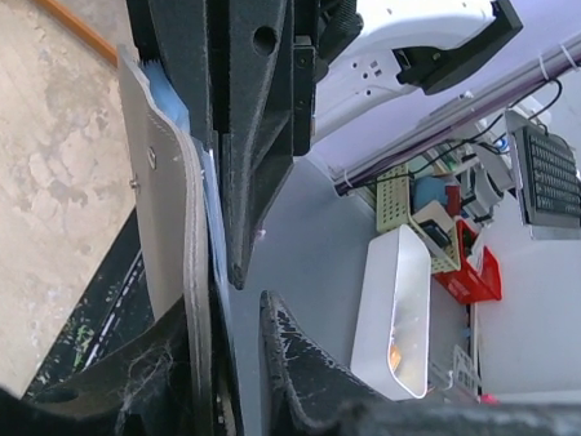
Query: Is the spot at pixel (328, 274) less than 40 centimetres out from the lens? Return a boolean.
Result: false
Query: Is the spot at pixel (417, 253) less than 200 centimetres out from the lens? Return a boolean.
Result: true
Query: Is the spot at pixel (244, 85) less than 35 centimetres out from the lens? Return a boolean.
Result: true
